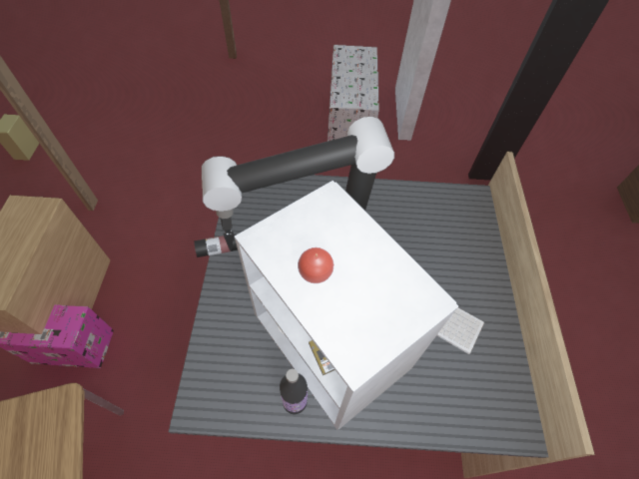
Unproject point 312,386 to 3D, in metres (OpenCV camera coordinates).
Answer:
(-0.023, 0.457, 1.289)

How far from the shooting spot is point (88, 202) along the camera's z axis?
2541mm

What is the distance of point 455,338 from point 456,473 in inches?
34.96

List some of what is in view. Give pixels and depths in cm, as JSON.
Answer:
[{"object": "bottle", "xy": [294, 392], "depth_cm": 108.4}]

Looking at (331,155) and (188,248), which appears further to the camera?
(188,248)

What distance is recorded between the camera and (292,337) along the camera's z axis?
112.6cm

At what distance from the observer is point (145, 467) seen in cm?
185.2

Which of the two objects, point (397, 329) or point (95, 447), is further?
point (95, 447)

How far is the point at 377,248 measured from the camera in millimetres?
1008

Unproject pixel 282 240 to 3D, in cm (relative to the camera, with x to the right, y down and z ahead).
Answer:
(-9.1, 0.4, 101.2)

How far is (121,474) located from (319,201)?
1.621 meters

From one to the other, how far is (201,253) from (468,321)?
94.6 centimetres

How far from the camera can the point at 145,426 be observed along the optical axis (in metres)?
1.942

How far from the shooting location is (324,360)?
1.074 meters

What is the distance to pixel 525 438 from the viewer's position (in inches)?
48.86

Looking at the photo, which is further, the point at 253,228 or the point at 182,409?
the point at 182,409

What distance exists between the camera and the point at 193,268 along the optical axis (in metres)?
2.402

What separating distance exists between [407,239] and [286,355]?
25.67 inches
